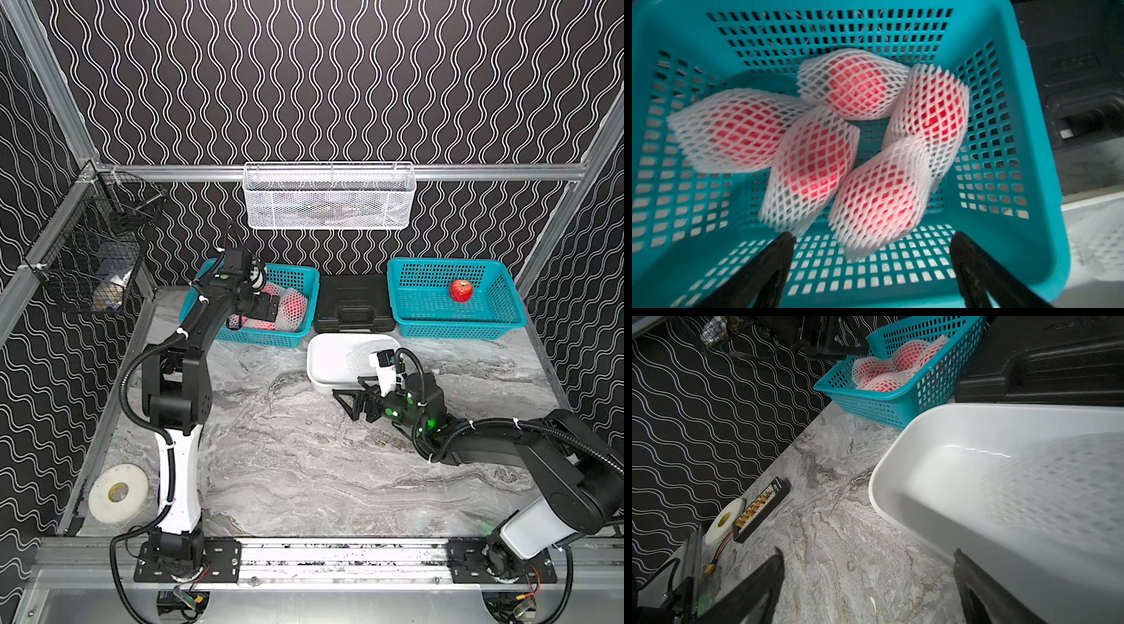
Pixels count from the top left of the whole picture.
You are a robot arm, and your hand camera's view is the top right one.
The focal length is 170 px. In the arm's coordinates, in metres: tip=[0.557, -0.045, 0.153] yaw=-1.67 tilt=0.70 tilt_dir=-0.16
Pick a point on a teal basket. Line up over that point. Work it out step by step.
Teal basket: at (1039, 133)
Spot straight below the gripper: (871, 223)
Gap right in the image ≈ 0.143 m
Gap up in the image ≈ 0.069 m
Image right, in the arm's axes = (cos(yaw), sin(yaw)) = (cos(-1.67), sin(-1.67)) = (-0.099, -0.995)
Image up, in the arm's axes = (-sin(yaw), cos(yaw)) = (0.995, -0.099)
Move = gap right × image right + gap up × image up = 0.143 × (-0.099, -0.995) + 0.069 × (0.995, -0.099) = (0.054, -0.149) m
Goal = tip + move = (0.557, -0.045) + (0.054, -0.149) = (0.611, -0.194) m
Distance to move = √(0.054² + (-0.149)²) = 0.158 m
Lined up before the move (within 0.02 m)? 0.158 ≥ 0.02, so no
